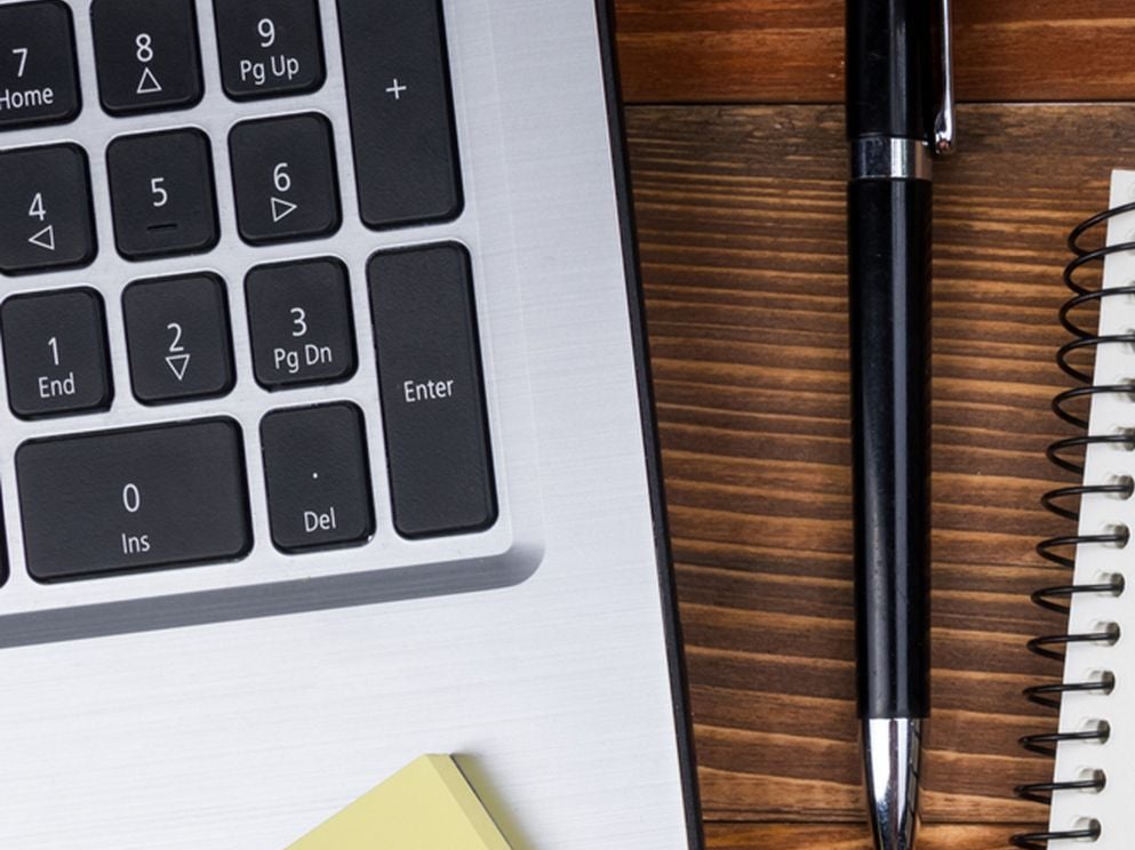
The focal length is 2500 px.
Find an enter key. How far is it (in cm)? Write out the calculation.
Position in the image: (431, 392)
Edge pixels: (417, 248), (445, 536)
Size in the image = √((445 - 417)² + (536 - 248)²) = 289 px
Real size ≈ 3.4 cm
Distance from the camera = focal length · real size / size in the image = 2500 · 3.4 / 289 = 29.4 cm
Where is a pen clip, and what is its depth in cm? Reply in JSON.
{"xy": [943, 22], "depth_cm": 32.6}
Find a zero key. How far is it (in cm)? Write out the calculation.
Position in the image: (134, 499)
Edge pixels: (20, 513), (246, 486)
Size in the image = √((246 - 20)² + (513 - 486)²) = 228 px
Real size ≈ 2.7 cm
Distance from the camera = focal length · real size / size in the image = 2500 · 2.7 / 228 = 29.6 cm
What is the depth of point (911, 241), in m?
0.325
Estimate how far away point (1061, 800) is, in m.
0.326
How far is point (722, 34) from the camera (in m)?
0.338
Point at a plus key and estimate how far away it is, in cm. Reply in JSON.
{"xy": [400, 91], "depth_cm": 30.0}
